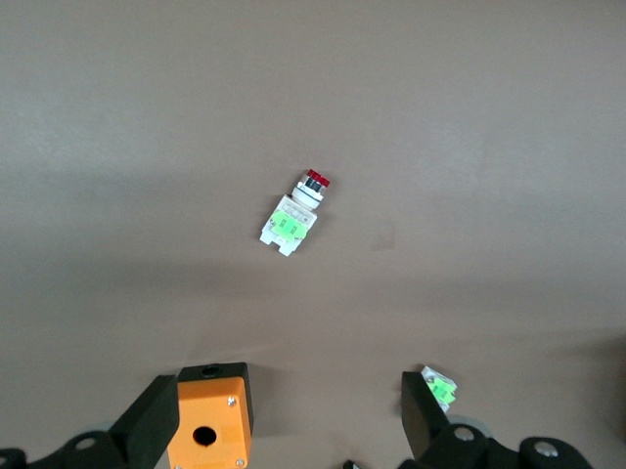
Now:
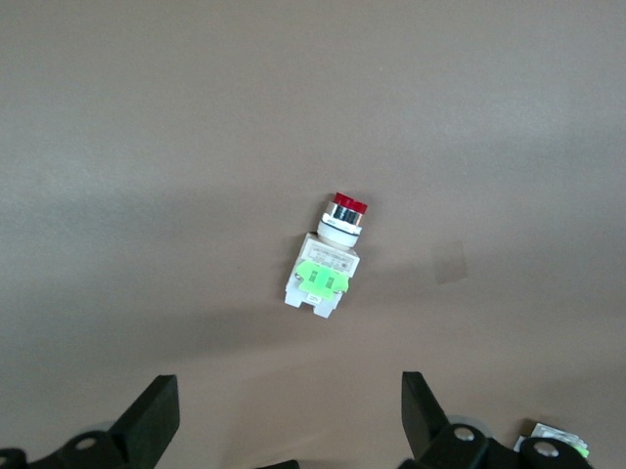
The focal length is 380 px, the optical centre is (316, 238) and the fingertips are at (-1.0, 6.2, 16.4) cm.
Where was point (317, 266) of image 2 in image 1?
[286, 216]
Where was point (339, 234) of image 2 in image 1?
[306, 197]
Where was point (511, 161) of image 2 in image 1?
[438, 172]
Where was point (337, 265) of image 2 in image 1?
[301, 218]
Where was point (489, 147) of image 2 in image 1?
[424, 158]
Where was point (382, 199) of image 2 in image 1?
[342, 181]
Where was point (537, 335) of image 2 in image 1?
[437, 303]
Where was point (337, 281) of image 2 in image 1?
[299, 230]
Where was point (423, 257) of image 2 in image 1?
[364, 228]
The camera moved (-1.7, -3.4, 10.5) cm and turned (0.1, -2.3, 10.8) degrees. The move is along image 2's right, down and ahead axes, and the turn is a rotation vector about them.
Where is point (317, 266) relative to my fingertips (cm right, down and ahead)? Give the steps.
In image 1: (286, 216)
Lens distortion: small
Corrected for the turn = (286, 216) rotated by (-0.1, 2.3, -10.8) degrees = (298, 221)
Disparity in y = 221 - 266 = -45 px
Pixels from centre = 221 - 238 = -17 px
Depth = (focal length * move down - pixels from centre * move ahead) / disparity = (380 * (-3.4) - (-17) * 10.5) / (-45) = (-1292 - (-178.5)) / (-45) = -1113.5 / (-45) = 24.7 cm
Right of the camera = (x - centre x) * depth / focal length = (317 - 316) * 24.7 / 380 = 0.1 cm
Down from the camera = (y - centre y) * depth / focal length = (266 - 238) * 24.7 / 380 = 1.8 cm
Offset = (right, down, depth) - fingertips = (0.1, 1.8, 24.7) - (-1.0, 6.2, 16.4) = (1.1, -4.4, 8.3) cm
Would closing now pinch that exact spot? no
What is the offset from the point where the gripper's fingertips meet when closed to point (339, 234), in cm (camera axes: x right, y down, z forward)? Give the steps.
In image 1: (306, 197)
Lens distortion: small
Corrected for the turn = (306, 197) rotated by (-0.1, 2.3, -10.8) degrees = (314, 199)
Disparity in y = 199 - 234 = -35 px
Pixels from centre = 199 - 238 = -39 px
Depth = (focal length * move down - pixels from centre * move ahead) / disparity = (380 * (-3.4) - (-39) * 10.5) / (-35) = (-1292 - (-409.5)) / (-35) = -882.5 / (-35) = 25.2 cm
Right of the camera = (x - centre x) * depth / focal length = (339 - 316) * 25.2 / 380 = 1.5 cm
Down from the camera = (y - centre y) * depth / focal length = (234 - 238) * 25.2 / 380 = -0.3 cm
Offset = (right, down, depth) - fingertips = (1.5, -0.3, 25.2) - (-1.0, 6.2, 16.4) = (2.5, -6.5, 8.8) cm
Would closing now pinch that exact spot? no
